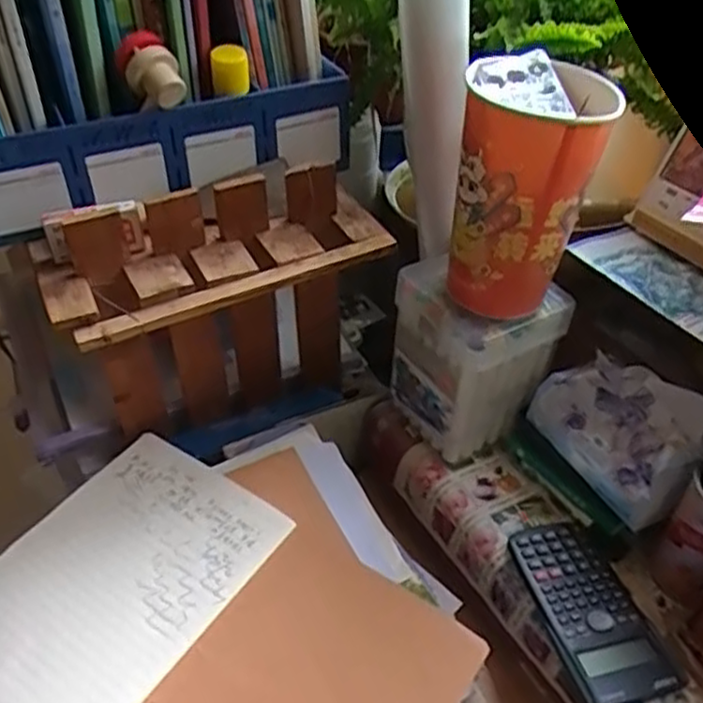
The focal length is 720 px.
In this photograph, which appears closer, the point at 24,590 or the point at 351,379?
the point at 24,590

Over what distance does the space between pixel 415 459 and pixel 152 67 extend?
0.412 meters

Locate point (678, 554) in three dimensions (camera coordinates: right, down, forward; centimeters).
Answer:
(25.3, 15.7, 56.1)

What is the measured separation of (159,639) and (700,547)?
40.6cm

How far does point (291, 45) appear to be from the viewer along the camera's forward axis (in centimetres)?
62.0

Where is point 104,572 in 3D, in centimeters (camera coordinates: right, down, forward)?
(-19.5, 17.4, 57.0)

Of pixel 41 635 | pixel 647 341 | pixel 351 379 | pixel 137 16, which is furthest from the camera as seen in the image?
pixel 351 379

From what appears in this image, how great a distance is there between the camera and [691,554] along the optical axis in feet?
1.796

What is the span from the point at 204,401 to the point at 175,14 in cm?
34.6

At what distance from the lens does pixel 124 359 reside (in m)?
0.640

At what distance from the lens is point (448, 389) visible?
63.5cm

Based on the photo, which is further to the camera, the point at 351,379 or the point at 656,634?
the point at 351,379

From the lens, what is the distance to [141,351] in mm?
642

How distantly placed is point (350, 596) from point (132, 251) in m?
0.319

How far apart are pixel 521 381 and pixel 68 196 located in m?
0.417

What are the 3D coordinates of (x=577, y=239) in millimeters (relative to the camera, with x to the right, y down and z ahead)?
(197, -97, 628)

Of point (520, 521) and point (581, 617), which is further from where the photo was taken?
point (520, 521)

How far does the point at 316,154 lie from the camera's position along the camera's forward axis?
64.9 cm

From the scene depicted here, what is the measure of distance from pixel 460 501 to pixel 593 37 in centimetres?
39.6

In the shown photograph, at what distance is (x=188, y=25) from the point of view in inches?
23.00

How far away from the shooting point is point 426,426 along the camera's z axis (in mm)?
706

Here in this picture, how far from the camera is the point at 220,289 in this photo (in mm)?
558

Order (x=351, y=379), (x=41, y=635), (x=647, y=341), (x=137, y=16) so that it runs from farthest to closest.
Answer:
(x=351, y=379) → (x=647, y=341) → (x=137, y=16) → (x=41, y=635)
